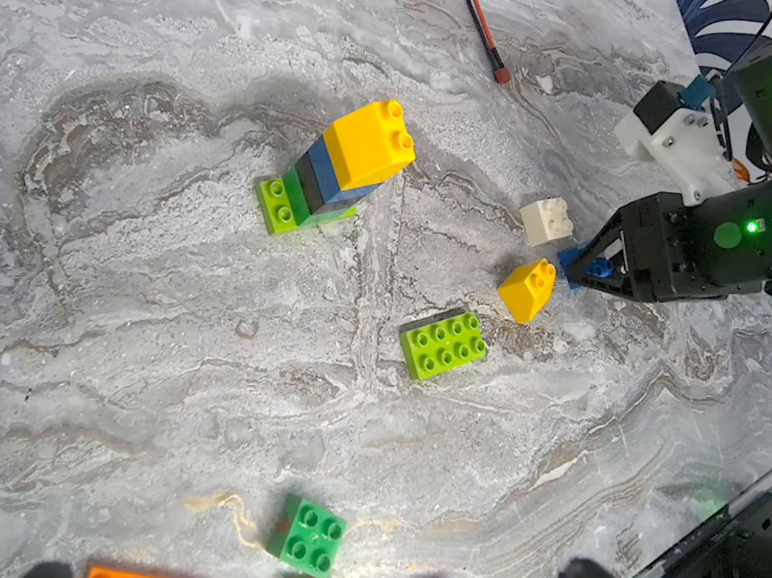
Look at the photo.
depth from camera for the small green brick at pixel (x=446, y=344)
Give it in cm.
36 cm.
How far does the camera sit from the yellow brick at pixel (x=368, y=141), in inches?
10 in.
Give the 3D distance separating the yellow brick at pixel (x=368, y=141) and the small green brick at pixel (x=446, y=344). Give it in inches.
6 in.
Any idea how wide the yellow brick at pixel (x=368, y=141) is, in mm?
41 mm.
